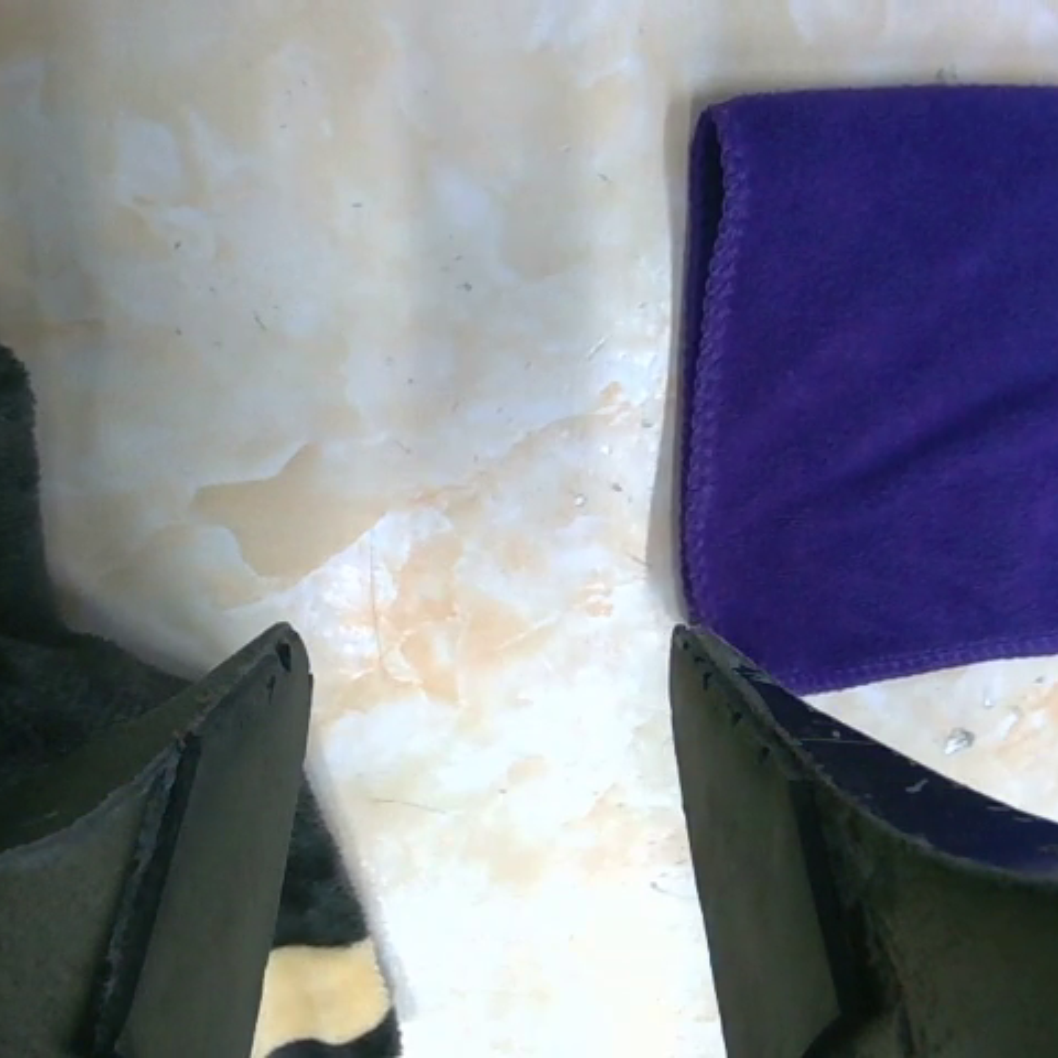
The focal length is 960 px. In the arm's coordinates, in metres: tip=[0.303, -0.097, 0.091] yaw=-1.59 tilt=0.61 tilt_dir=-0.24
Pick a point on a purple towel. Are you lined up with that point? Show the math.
Purple towel: pixel (1045, 292)
Where the gripper would land if lowered straight down: (436, 520)
Offset right in the picture ≈ 0.148 m
Offset up in the picture ≈ 0.052 m
Picture right, in the arm's axes = (cos(yaw), sin(yaw)) = (cos(-1.59), sin(-1.59)) = (-0.019, -1.000)
Picture up, in the arm's axes = (-sin(yaw), cos(yaw)) = (1.000, -0.019)
Move = offset right · picture right + offset up · picture up = 0.148 · (-0.019, -1.000) + 0.052 · (1.000, -0.019) = (0.049, -0.149) m
Target = tip + move = (0.303, -0.097) + (0.049, -0.149) = (0.352, -0.246) m
Distance to move = √(0.049² + (-0.149)²) = 0.157 m
Lined up (within 0.02 m)? 0.157 ≥ 0.02, so no
